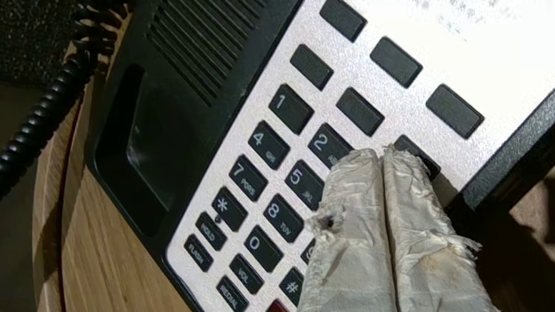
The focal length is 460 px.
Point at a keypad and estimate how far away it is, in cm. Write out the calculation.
Pixel: (266, 253)
Endpoints: (249, 235), (276, 264)
Size in pixels = sqrt((276 - 249)^2 + (264 - 235)^2) = 40 px
Actual size ≈ 1.4 cm
Depth = focal length * actual size / size in pixels = 460 * 1.4 / 40 = 16.1 cm
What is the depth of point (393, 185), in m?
0.10
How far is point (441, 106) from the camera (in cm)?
12.1
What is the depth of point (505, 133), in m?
0.12
